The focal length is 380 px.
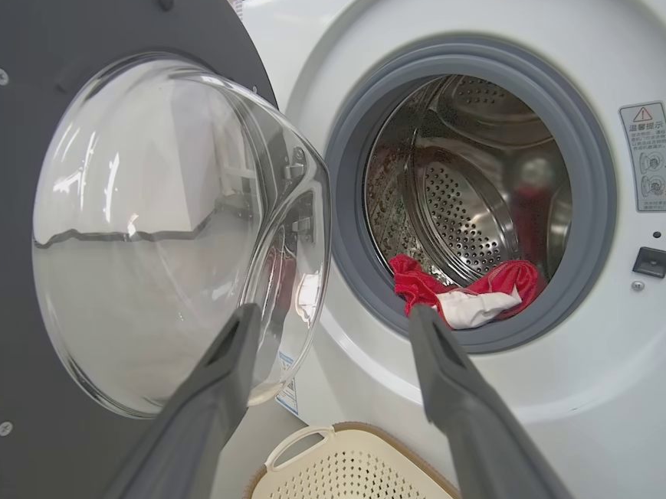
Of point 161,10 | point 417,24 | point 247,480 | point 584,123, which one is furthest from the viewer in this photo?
point 247,480

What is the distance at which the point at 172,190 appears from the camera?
232 mm

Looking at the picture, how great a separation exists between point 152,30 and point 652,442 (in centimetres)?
50.8

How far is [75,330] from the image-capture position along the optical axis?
0.205 metres

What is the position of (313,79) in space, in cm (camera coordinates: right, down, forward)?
(-2.5, -21.5, 47.1)

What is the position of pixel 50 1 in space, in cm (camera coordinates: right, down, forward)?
(-14.5, -12.7, 18.0)

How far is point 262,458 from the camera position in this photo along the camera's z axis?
0.647 meters

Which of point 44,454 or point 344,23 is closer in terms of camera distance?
point 44,454

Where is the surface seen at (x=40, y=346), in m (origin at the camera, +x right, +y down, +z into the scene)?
(-0.155, 0.051, 0.189)

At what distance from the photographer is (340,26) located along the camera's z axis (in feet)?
1.371

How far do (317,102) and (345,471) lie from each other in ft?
1.745

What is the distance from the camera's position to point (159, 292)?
0.739 feet

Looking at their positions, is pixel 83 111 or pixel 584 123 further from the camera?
pixel 584 123

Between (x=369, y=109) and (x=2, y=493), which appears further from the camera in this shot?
(x=369, y=109)

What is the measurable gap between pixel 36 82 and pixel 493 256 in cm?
72.5

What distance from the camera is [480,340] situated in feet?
1.376

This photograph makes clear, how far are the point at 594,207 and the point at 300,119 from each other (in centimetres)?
35.2

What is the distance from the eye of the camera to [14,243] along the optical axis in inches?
6.84

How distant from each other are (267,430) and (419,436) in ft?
1.096

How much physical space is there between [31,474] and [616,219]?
0.437 metres

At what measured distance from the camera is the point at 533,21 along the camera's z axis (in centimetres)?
30.3

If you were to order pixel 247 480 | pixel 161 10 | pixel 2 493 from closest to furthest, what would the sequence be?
pixel 2 493 < pixel 161 10 < pixel 247 480

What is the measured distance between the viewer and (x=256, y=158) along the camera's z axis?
280mm
